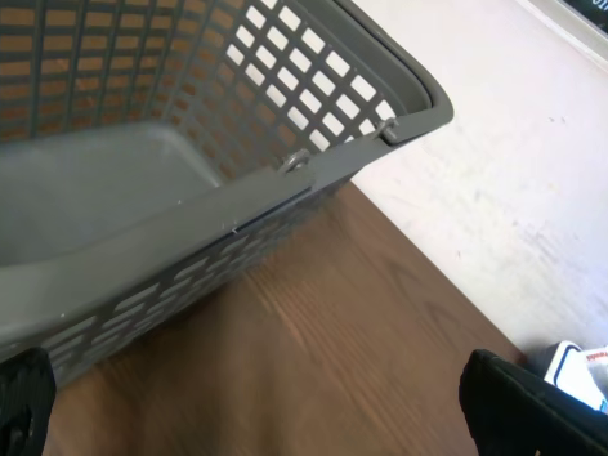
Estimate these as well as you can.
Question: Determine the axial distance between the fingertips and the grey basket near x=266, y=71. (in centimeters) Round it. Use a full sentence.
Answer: The grey basket near x=266, y=71 lies ahead of the gripper tips, along the gripper axis, by 39 cm.

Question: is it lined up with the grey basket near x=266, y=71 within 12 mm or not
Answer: no

